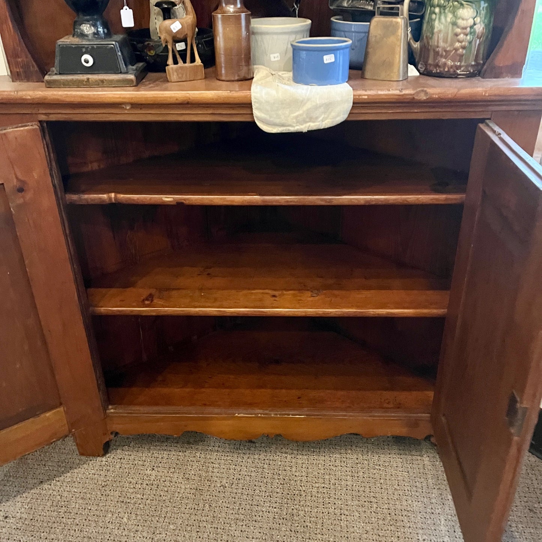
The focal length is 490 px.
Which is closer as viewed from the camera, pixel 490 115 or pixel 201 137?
pixel 490 115

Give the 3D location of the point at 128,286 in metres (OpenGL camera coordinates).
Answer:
(-0.37, -0.04, -1.30)

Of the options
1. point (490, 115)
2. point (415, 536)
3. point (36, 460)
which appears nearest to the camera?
point (490, 115)

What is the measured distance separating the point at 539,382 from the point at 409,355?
774 mm

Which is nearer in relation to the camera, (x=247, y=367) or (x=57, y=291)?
(x=57, y=291)

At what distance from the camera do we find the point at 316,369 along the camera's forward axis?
1.48 meters

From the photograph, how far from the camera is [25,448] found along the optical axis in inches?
48.3

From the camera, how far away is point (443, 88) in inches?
36.7

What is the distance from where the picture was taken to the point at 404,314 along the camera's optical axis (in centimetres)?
116

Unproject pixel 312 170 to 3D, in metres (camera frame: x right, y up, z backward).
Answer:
(0.10, 0.25, -1.21)

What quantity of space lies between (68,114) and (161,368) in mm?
805

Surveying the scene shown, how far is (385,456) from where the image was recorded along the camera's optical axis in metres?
1.37

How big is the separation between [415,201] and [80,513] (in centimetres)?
110

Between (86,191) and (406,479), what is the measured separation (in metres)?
1.08

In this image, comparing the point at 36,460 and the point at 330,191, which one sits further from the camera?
the point at 36,460

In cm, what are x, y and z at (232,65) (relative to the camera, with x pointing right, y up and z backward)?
(-8, 41, -99)

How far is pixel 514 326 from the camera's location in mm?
772

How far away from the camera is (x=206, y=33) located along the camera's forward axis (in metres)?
1.12

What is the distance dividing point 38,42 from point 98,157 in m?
0.28

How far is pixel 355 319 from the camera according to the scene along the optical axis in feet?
5.25

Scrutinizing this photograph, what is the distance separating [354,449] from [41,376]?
853 mm

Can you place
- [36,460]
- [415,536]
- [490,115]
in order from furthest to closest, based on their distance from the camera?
1. [36,460]
2. [415,536]
3. [490,115]

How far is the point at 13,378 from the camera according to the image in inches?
45.5
